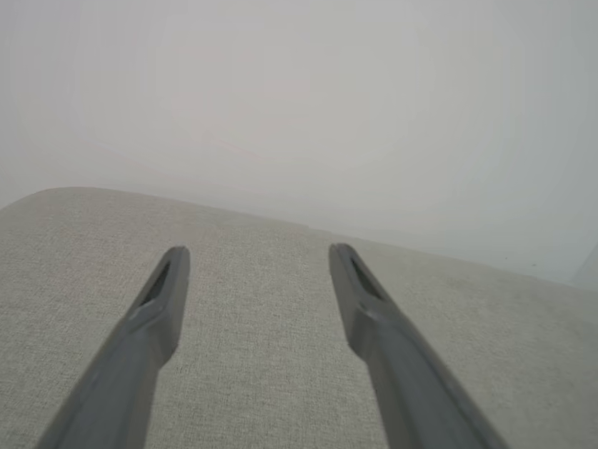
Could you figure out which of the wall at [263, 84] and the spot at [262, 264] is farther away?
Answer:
Farther: the wall at [263, 84]
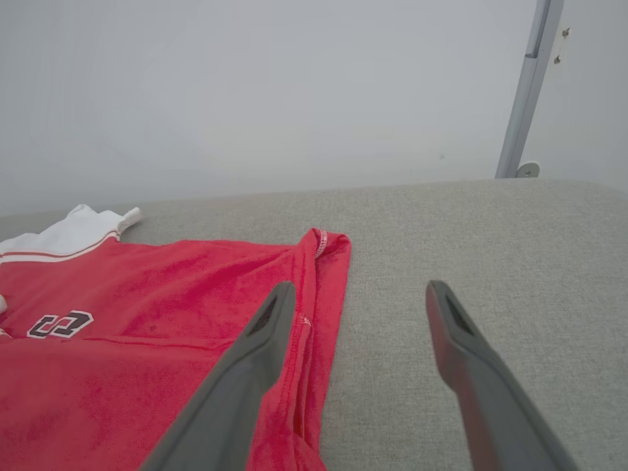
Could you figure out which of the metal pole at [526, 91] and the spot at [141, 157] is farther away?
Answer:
Farther: the spot at [141, 157]
